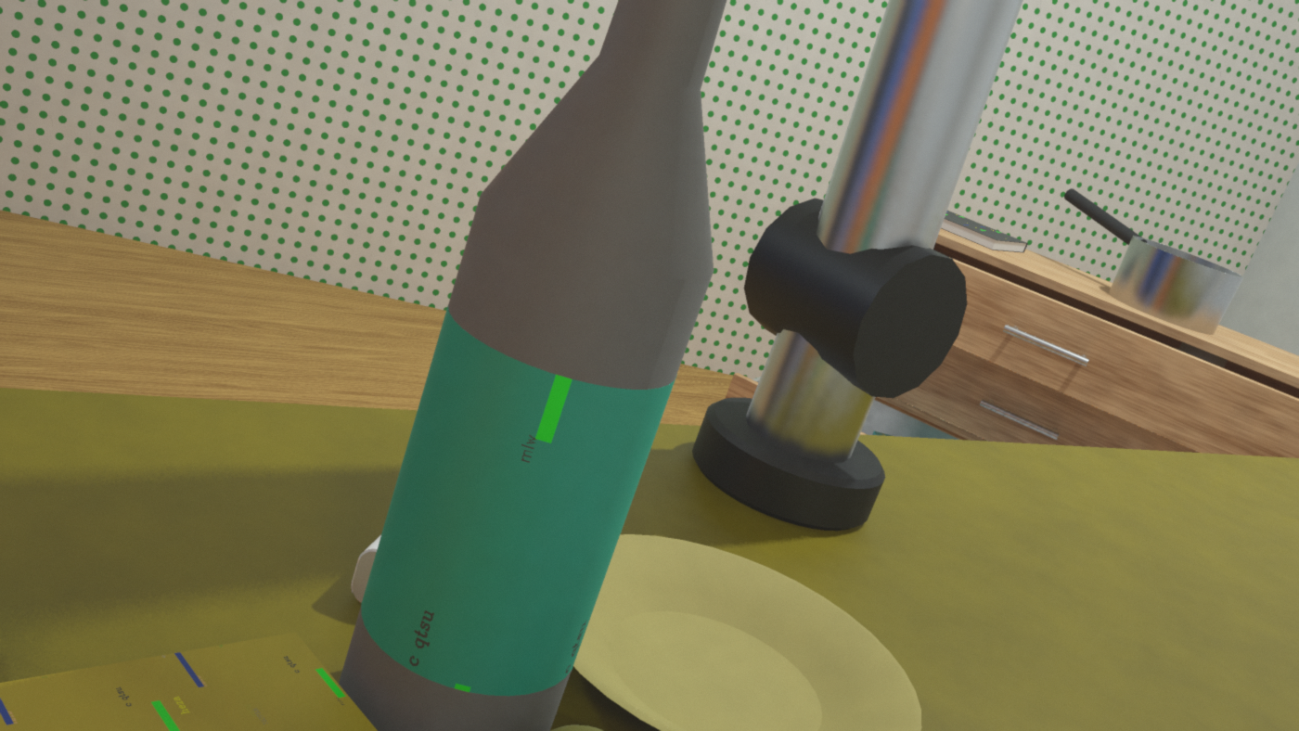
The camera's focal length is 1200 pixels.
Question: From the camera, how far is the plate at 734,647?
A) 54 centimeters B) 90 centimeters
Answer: A

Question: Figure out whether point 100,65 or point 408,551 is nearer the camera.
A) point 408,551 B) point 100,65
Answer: A

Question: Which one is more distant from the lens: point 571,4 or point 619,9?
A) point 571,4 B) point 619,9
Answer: A

